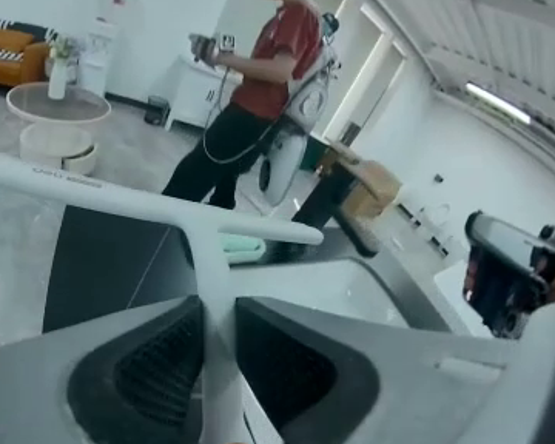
Camera distance of the person at (264, 88)? In feet, please. Return JSON. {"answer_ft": 2.8}
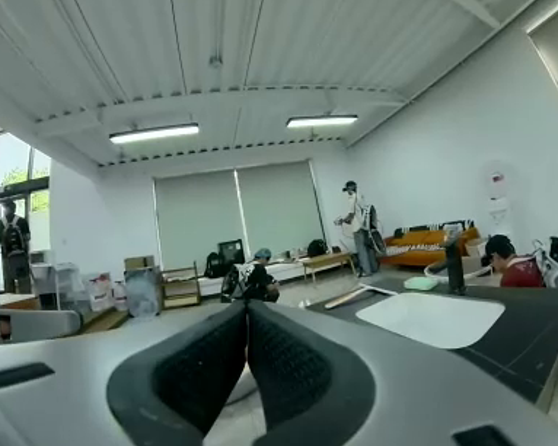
Camera distance of the pale stick at (340, 300)? In feet, please. Return JSON. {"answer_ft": 3.0}
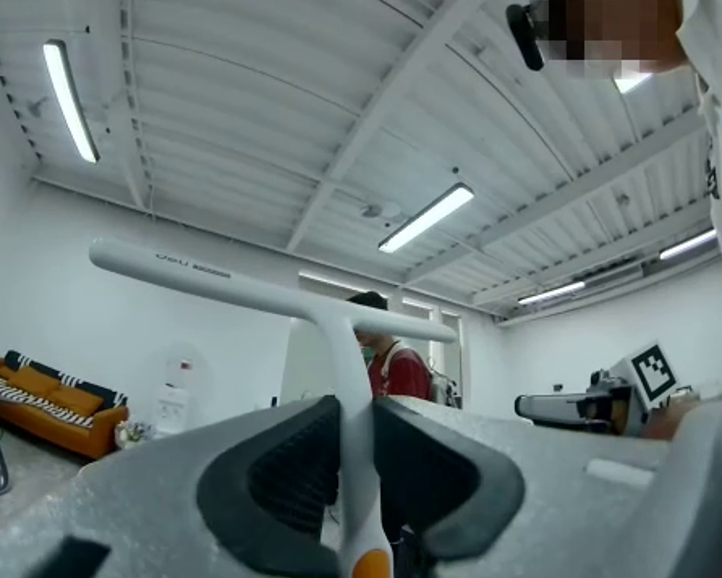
Camera distance of the spot at (523, 266)? In feet, please. Return JSON. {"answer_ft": 11.3}
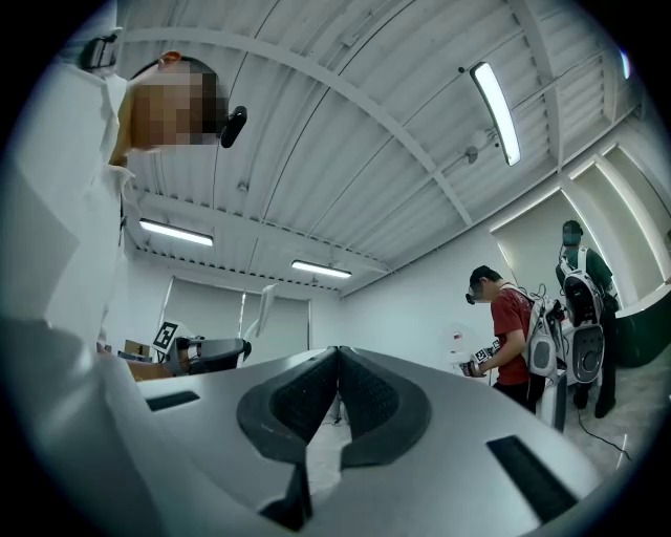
Camera distance of the spot at (390, 314)? In feet, please. Return JSON. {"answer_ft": 10.9}
